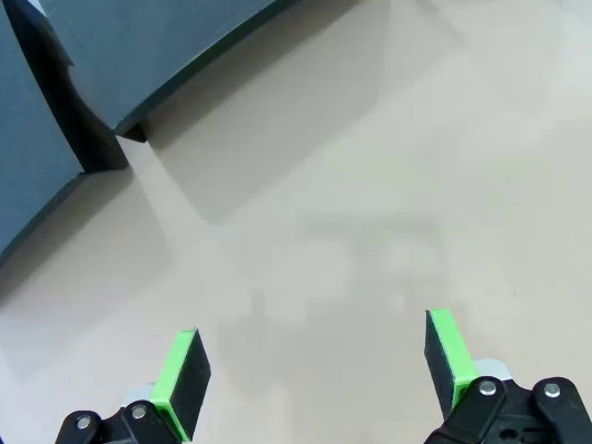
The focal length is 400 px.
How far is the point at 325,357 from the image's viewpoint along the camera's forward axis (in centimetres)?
24.3

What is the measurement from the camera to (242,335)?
0.254 meters

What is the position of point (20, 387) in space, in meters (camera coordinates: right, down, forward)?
(-0.254, 0.153, 0.288)

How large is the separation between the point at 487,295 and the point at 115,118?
9.70 inches

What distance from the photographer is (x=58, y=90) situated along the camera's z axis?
0.799 ft

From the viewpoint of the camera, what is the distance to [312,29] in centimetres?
26.2

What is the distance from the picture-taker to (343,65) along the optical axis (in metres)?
0.256

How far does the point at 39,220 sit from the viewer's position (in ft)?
0.742

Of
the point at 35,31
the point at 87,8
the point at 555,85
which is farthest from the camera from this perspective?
the point at 35,31

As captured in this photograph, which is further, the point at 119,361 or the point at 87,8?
the point at 119,361

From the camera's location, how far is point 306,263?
25.0 centimetres

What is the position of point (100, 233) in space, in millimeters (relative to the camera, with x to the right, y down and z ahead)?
(-147, 9, 280)

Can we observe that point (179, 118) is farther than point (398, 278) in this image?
Yes

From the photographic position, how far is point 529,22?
0.233 meters

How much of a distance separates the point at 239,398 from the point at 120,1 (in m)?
0.264

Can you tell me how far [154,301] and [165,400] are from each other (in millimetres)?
169

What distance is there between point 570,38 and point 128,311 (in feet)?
1.250

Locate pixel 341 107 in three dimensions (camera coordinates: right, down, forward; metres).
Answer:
(0.029, -0.074, 0.254)

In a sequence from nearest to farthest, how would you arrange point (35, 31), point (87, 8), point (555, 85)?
point (87, 8), point (555, 85), point (35, 31)

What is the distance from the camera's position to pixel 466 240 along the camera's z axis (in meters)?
0.233

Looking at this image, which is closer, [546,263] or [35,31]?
[546,263]

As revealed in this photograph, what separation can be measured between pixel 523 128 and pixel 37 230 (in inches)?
14.87

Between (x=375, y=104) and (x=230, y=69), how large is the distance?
0.344 ft
